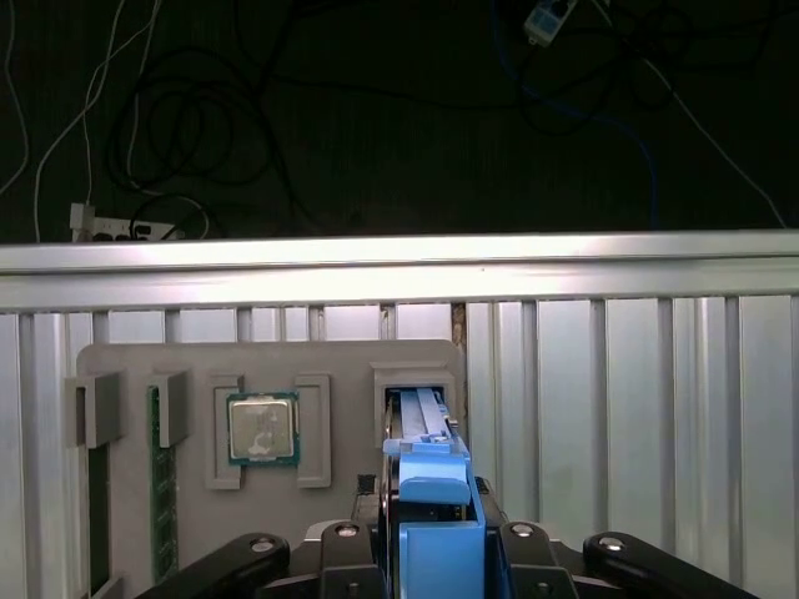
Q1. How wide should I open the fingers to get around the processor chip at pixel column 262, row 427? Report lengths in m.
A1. 0.035

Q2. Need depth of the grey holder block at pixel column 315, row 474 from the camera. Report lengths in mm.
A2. 259

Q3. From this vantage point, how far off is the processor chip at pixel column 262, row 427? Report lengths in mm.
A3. 254

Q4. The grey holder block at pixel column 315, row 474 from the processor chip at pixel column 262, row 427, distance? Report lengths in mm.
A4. 37

